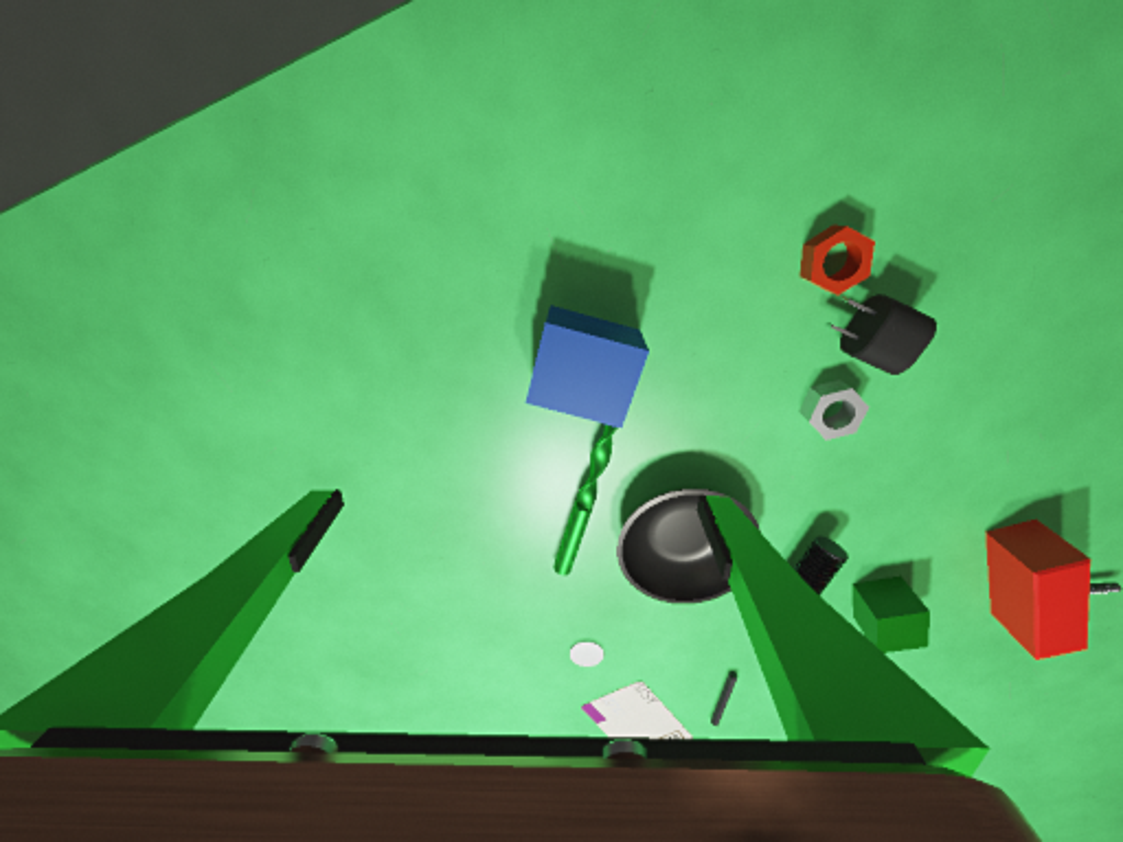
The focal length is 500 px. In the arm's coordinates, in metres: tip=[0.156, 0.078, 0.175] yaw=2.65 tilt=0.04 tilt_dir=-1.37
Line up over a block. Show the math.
Block: at (586, 367)
Going straight down, the gripper lands at: (549, 349)
Error right in the image ≈ 0.017 m
Error up in the image ≈ -0.008 m
Image right, in the arm's axes = (cos(yaw), sin(yaw)) = (cos(2.65), sin(2.65)) = (-0.882, 0.472)
Image up, in the arm's axes = (-sin(yaw), cos(yaw)) = (-0.472, -0.882)
Move = error right × image right + error up × image up = 0.017 × (-0.882, 0.472) + (-0.008) × (-0.472, -0.882) = (-0.011, 0.015) m
Target = tip + move = (0.156, 0.078) + (-0.011, 0.015) = (0.145, 0.093) m
Distance to move = √((-0.011)² + 0.015²) = 0.019 m
Already lined up (within 0.02 m)? 0.019 < 0.02, so yes
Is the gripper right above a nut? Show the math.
Nut: at (849, 268)
Going straight down, the gripper lands at: (549, 349)
Error right in the image ≈ 0.137 m
Error up in the image ≈ 0.032 m
Image right, in the arm's axes = (cos(yaw), sin(yaw)) = (cos(2.65), sin(2.65)) = (-0.882, 0.472)
Image up, in the arm's axes = (-sin(yaw), cos(yaw)) = (-0.472, -0.882)
Move = error right × image right + error up × image up = 0.137 × (-0.882, 0.472) + 0.032 × (-0.472, -0.882) = (-0.136, 0.036) m
Target = tip + move = (0.156, 0.078) + (-0.136, 0.036) = (0.020, 0.114) m
Distance to move = √((-0.136)² + 0.036²) = 0.141 m
Lined up (within 0.02 m)? 0.141 ≥ 0.02, so no
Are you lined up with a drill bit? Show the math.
Drill bit: at (584, 505)
Going straight down, the gripper lands at: (549, 349)
Error right in the image ≈ 0.018 m
Error up in the image ≈ -0.102 m
Image right, in the arm's axes = (cos(yaw), sin(yaw)) = (cos(2.65), sin(2.65)) = (-0.882, 0.472)
Image up, in the arm's axes = (-sin(yaw), cos(yaw)) = (-0.472, -0.882)
Move = error right × image right + error up × image up = 0.018 × (-0.882, 0.472) + (-0.102) × (-0.472, -0.882) = (0.032, 0.098) m
Target = tip + move = (0.156, 0.078) + (0.032, 0.098) = (0.188, 0.176) m
Distance to move = √(0.032² + 0.098²) = 0.103 m
Lined up (within 0.02 m)? 0.103 ≥ 0.02, so no
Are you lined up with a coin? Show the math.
Coin: at (586, 652)
Going straight down, the gripper lands at: (549, 349)
Error right in the image ≈ 0.022 m
Error up in the image ≈ -0.228 m
Image right, in the arm's axes = (cos(yaw), sin(yaw)) = (cos(2.65), sin(2.65)) = (-0.882, 0.472)
Image up, in the arm's axes = (-sin(yaw), cos(yaw)) = (-0.472, -0.882)
Move = error right × image right + error up × image up = 0.022 × (-0.882, 0.472) + (-0.228) × (-0.472, -0.882) = (0.088, 0.211) m
Target = tip + move = (0.156, 0.078) + (0.088, 0.211) = (0.244, 0.289) m
Distance to move = √(0.088² + 0.211²) = 0.229 m
Lined up (within 0.02 m)? 0.229 ≥ 0.02, so no
